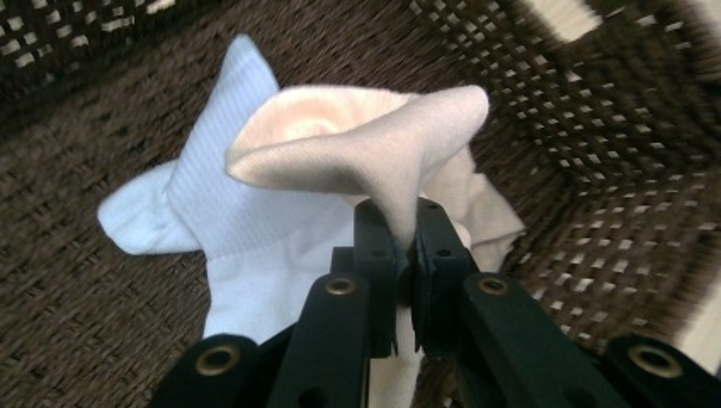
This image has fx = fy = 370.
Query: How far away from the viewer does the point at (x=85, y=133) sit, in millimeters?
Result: 186
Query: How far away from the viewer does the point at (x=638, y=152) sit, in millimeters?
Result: 201
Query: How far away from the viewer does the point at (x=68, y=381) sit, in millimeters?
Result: 166
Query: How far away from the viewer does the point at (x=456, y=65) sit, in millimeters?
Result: 250
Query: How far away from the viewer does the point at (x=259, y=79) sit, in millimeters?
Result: 173
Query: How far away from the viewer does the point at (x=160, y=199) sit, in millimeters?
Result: 176
